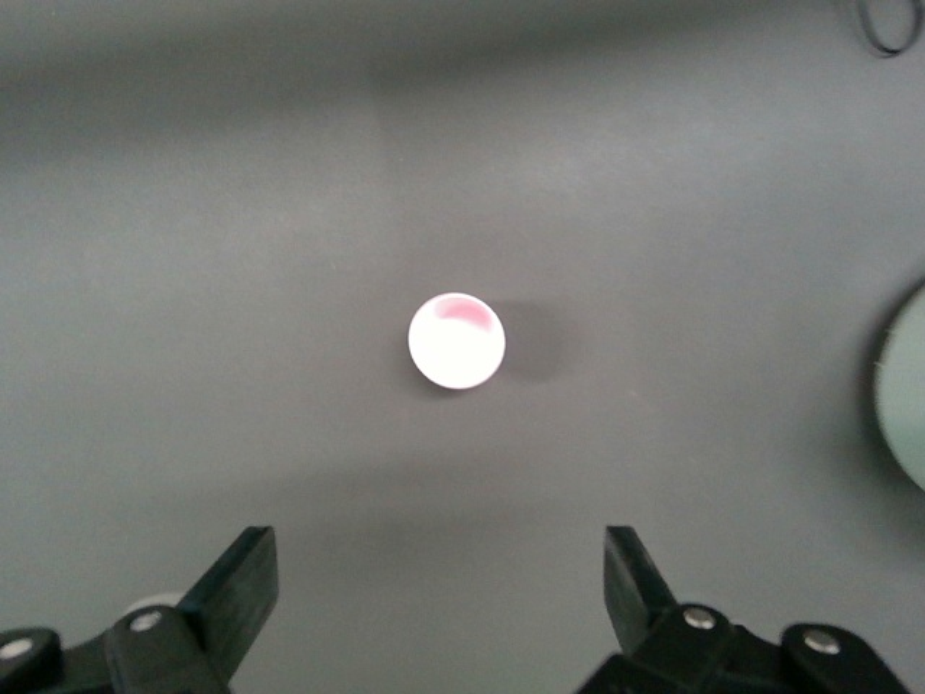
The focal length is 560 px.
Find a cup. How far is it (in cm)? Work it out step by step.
Location: (457, 340)
Edges: (408, 341), (505, 341)
Apparent size = 505 − 408 = 97 px
Real size ≈ 8.3 cm
Distance = focal length × real size ÷ apparent size = 560 × 8.3 ÷ 97 = 47.9 cm
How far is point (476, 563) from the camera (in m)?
0.567
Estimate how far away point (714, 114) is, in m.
0.498
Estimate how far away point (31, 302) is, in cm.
57.0
